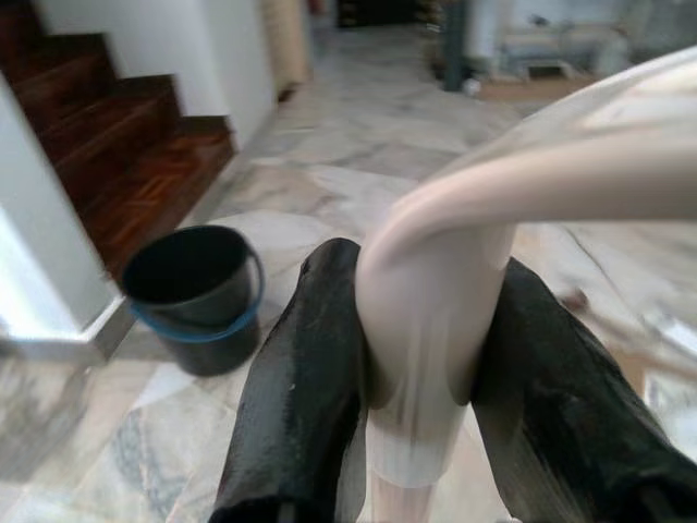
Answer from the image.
Looking through the camera, the cream dustpan handle at (436, 283) is about 0.06 m away.
The range from the camera to the spot at pixel (215, 299) is 0.89 m.
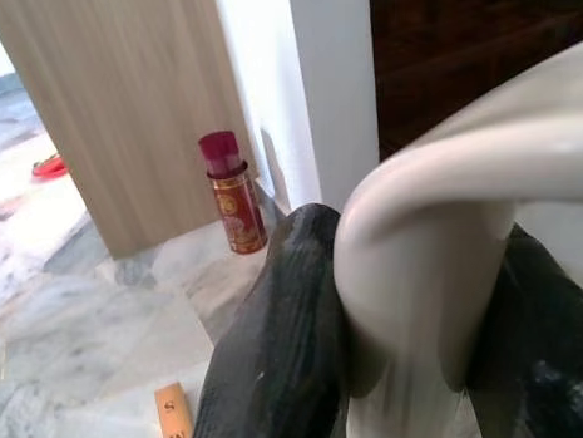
Looking through the camera, the spot at pixel (53, 347) is about 1.20 m away.
The range from the camera to the spot at pixel (291, 198) is 1.26 m.
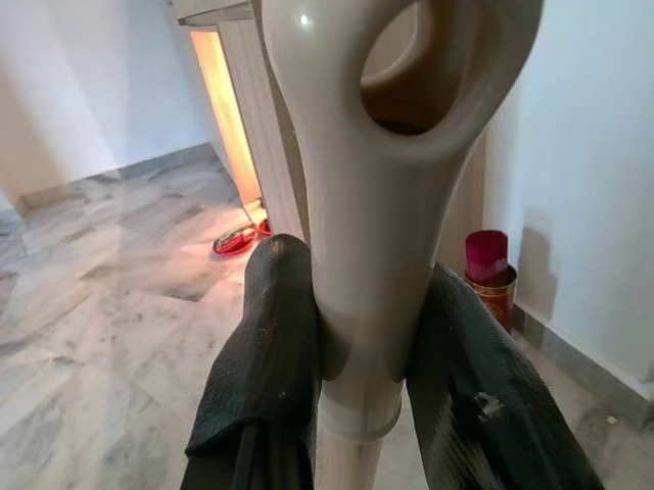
Looking through the camera, the spot at pixel (39, 366) is about 1.21 m away.
The range from the camera to the spot at pixel (499, 329) is 0.07 m.
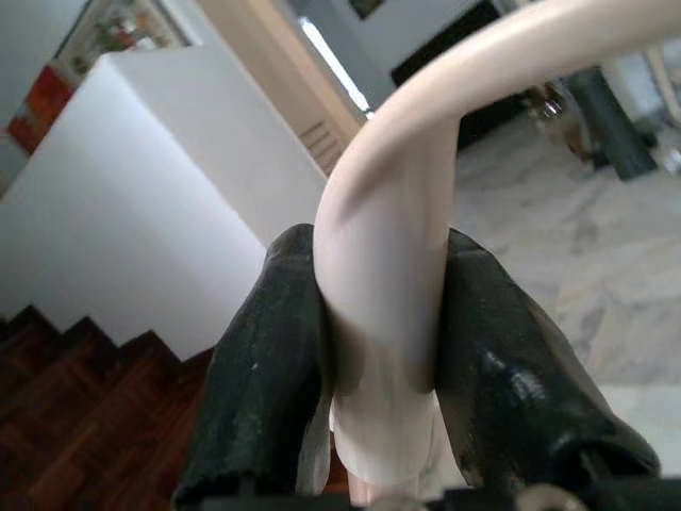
Looking through the camera, the spot at pixel (378, 335) is about 0.07 m away.
The range from the camera to the long cream handle at (389, 245) is 0.06 m.
